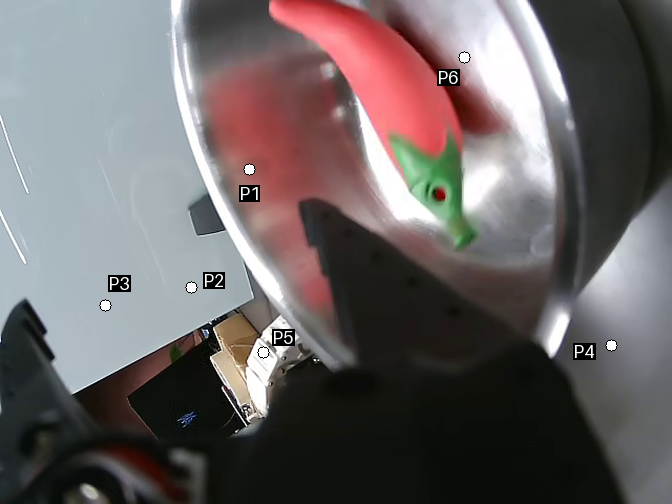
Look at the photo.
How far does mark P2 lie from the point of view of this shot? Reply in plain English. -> I'd say 545 millimetres.
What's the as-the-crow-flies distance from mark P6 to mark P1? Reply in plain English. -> I get 128 millimetres.
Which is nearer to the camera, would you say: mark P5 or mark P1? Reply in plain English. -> Mark P1 is nearer.
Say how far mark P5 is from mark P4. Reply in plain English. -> Straight line: 252 millimetres.
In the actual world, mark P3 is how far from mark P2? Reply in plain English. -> About 115 millimetres.
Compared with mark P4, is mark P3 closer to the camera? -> no
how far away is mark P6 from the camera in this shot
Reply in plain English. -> Roughly 181 millimetres from the viewpoint.
